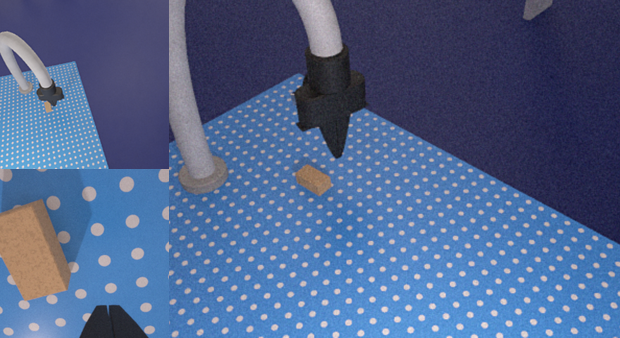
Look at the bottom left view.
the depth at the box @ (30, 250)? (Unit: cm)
Around 13 cm

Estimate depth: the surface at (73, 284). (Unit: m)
Around 0.17 m

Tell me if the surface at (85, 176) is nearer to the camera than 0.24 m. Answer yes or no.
Yes

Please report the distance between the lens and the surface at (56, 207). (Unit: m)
Around 0.14 m

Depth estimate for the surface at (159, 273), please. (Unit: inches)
Around 6 in

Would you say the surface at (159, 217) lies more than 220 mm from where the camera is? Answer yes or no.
No

